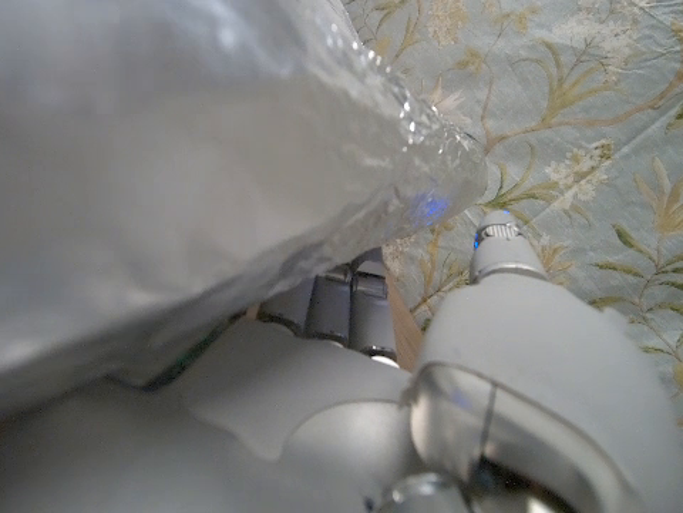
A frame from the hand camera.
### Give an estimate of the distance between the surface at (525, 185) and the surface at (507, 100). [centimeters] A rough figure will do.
It's about 13 cm.

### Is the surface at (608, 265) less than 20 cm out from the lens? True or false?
false

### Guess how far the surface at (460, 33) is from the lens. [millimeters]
The depth is 546 mm.

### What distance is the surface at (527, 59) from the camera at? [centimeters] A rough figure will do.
Approximately 49 cm.

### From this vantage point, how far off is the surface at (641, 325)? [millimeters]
Roughly 400 mm.

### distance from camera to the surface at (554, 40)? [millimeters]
Looks like 472 mm.

